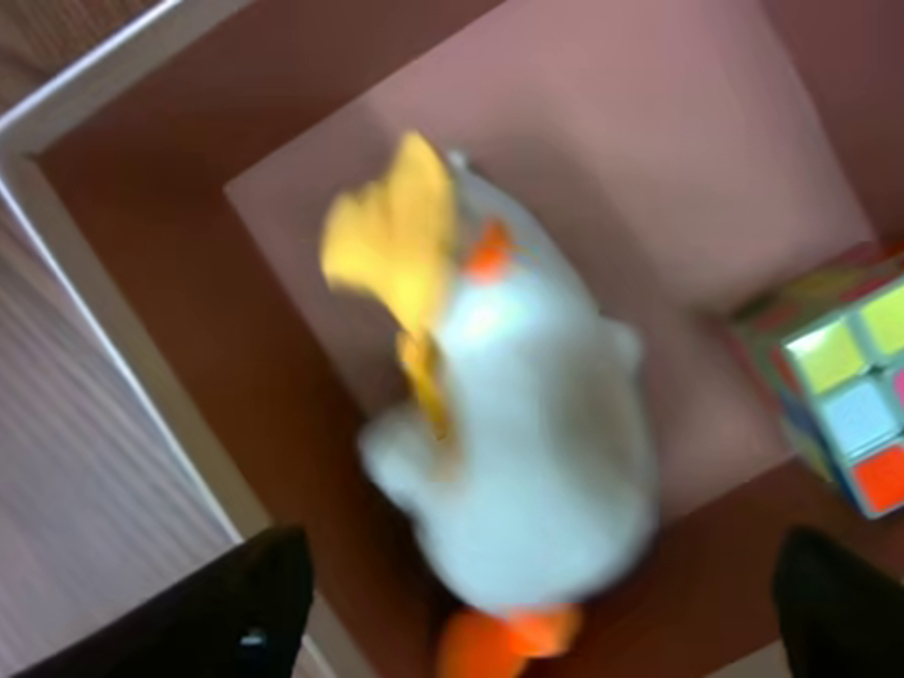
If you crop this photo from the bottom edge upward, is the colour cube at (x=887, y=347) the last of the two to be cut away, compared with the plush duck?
yes

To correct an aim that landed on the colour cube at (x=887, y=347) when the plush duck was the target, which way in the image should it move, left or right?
left

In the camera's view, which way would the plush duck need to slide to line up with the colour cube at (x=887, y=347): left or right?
right

